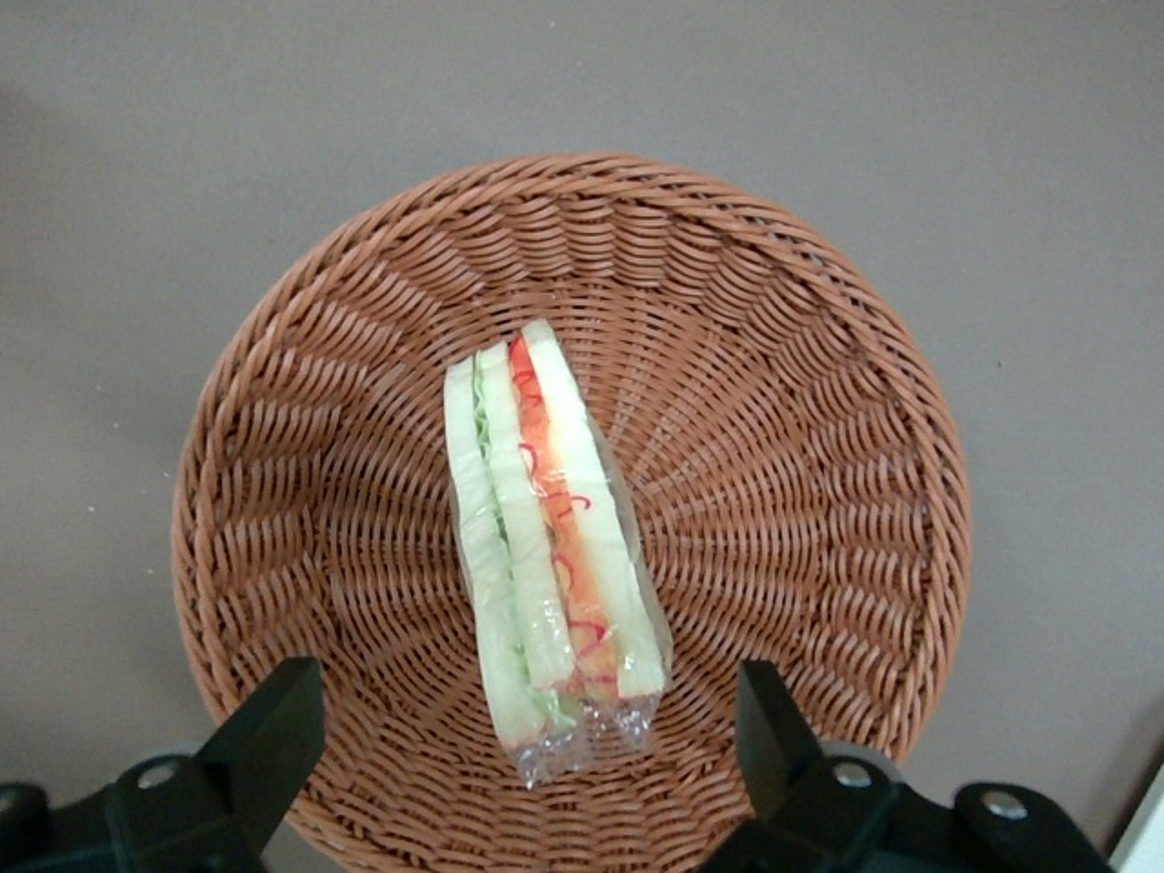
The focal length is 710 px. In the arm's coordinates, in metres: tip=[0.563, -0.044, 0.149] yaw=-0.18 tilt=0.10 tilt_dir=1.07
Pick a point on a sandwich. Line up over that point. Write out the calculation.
Sandwich: at (542, 528)
Going straight down, the gripper lands at: (538, 629)
Gap right in the image ≈ 0.001 m
Gap up in the image ≈ 0.024 m
Image right, in the arm's axes = (cos(yaw), sin(yaw)) = (cos(-0.18), sin(-0.18)) = (0.984, -0.179)
Image up, in the arm's axes = (-sin(yaw), cos(yaw)) = (0.179, 0.984)
Move = gap right × image right + gap up × image up = 0.001 × (0.984, -0.179) + 0.024 × (0.179, 0.984) = (0.005, 0.023) m
New position = tip + move = (0.563, -0.044) + (0.005, 0.023) = (0.568, -0.021) m
Distance to move = √(0.005² + 0.023²) = 0.024 m
Lined up to begin with (within 0.02 m)? 0.024 ≥ 0.02, so no
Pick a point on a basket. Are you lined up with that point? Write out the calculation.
Basket: at (801, 457)
Going straight down, the gripper lands at: (538, 629)
Gap right in the image ≈ 0.108 m
Gap up in the image ≈ 0.037 m
Image right, in the arm's axes = (cos(yaw), sin(yaw)) = (cos(-0.18), sin(-0.18)) = (0.984, -0.179)
Image up, in the arm's axes = (-sin(yaw), cos(yaw)) = (0.179, 0.984)
Move = gap right × image right + gap up × image up = 0.108 × (0.984, -0.179) + 0.037 × (0.179, 0.984) = (0.113, 0.017) m
New position = tip + move = (0.563, -0.044) + (0.113, 0.017) = (0.676, -0.027) m
Distance to move = √(0.113² + 0.017²) = 0.114 m
Lined up (within 0.02 m)? 0.114 ≥ 0.02, so no
